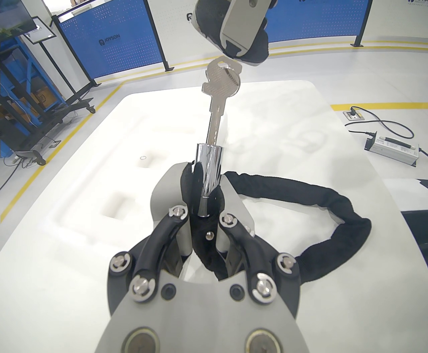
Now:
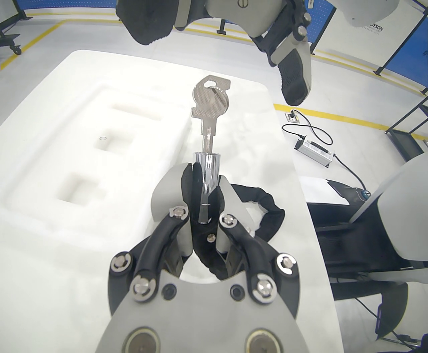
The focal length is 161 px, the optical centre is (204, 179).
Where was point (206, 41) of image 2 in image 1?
[242, 66]
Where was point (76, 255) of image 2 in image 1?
hidden
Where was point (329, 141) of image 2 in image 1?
[409, 134]
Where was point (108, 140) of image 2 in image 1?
[149, 160]
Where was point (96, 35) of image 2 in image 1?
[149, 87]
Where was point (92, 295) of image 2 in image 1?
hidden
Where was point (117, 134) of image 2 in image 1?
[157, 153]
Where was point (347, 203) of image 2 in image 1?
out of view
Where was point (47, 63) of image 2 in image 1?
hidden
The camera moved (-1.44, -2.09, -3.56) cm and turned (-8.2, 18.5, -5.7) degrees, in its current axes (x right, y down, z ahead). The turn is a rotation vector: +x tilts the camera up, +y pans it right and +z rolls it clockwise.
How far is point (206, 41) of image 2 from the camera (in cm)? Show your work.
In image 1: (242, 66)
Lens distortion: too large to triangulate
Depth ≈ 208.6 cm
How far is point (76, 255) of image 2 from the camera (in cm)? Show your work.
In image 1: hidden, so can't triangulate
Depth ≈ 19.5 cm
